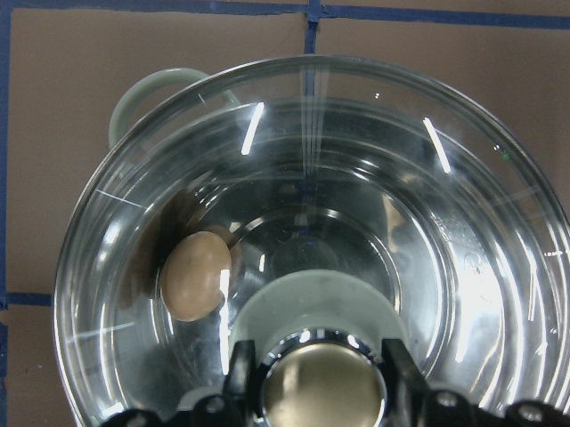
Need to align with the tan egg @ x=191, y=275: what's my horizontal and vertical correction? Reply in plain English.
70 mm left and 13 mm up should do it.
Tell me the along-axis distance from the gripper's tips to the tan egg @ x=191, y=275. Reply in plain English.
Around 90 mm forward.
